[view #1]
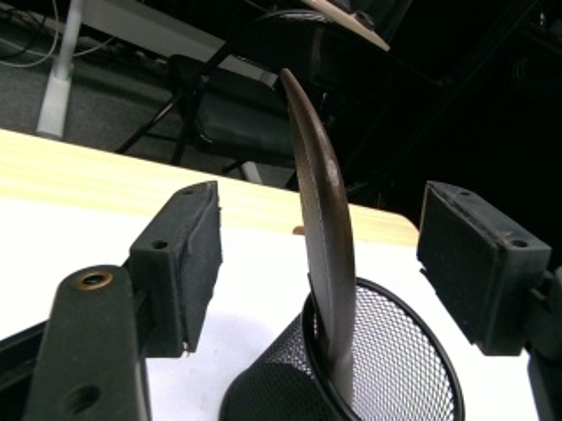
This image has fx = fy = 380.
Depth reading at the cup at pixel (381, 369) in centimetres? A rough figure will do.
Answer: 21 cm
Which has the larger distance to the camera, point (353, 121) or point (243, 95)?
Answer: point (353, 121)
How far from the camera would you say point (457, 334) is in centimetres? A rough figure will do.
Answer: 40 cm
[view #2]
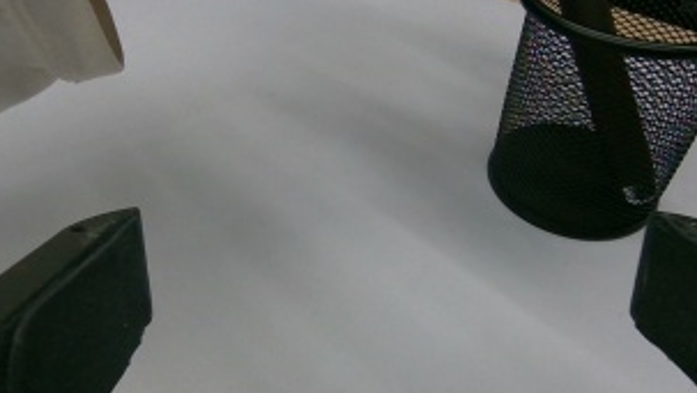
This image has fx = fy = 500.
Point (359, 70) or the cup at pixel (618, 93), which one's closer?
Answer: the cup at pixel (618, 93)
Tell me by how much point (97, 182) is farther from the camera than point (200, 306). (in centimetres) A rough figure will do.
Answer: 5 cm
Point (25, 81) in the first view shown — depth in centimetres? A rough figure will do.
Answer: 139 cm
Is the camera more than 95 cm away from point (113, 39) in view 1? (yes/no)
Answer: yes
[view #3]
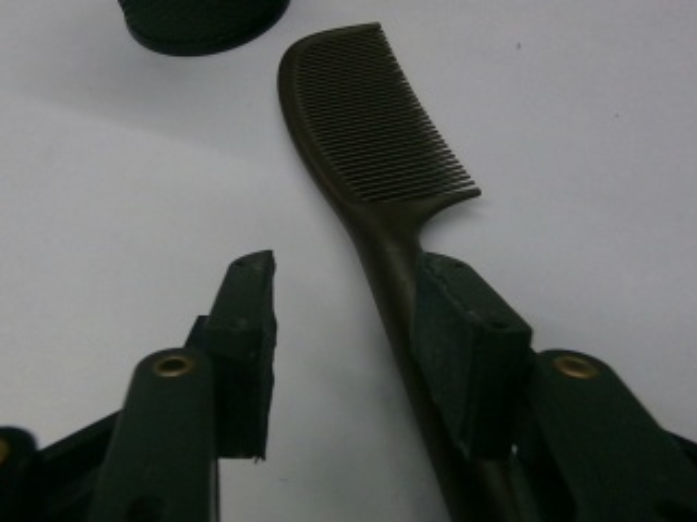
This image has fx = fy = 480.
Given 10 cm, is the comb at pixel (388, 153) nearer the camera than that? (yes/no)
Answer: no
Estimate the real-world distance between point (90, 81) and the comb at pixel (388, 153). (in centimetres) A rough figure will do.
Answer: 14 cm
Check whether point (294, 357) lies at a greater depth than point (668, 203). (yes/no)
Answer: no
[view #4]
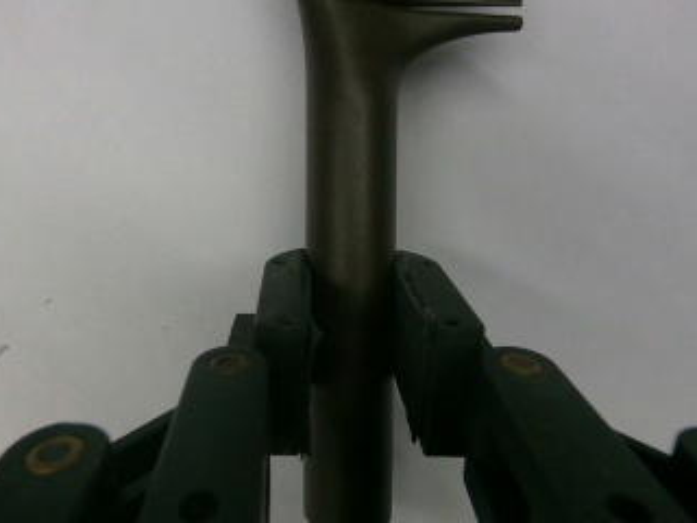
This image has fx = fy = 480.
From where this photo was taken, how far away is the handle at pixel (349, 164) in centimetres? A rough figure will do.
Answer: 8 cm
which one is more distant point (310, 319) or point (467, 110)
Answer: point (467, 110)
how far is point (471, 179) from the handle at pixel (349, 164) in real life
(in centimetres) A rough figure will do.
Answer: 5 cm
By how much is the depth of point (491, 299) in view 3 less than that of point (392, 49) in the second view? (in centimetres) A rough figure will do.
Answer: 28 cm
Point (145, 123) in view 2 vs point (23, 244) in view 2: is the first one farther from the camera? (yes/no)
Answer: yes
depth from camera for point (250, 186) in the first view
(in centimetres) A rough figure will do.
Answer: 44 cm
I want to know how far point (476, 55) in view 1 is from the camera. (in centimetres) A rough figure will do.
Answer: 110 cm
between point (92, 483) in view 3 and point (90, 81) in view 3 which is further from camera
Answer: point (90, 81) in view 3
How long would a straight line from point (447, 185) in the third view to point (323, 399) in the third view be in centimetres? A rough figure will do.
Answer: 8 cm
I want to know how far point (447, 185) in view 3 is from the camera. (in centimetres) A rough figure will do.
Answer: 16 cm
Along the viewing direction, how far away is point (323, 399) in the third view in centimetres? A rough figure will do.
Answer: 13 cm
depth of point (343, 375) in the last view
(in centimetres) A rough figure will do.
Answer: 8 cm
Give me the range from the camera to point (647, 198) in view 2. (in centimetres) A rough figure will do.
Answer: 22 cm
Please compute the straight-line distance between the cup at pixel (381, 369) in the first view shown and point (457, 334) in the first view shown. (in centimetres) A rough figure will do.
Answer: 23 cm
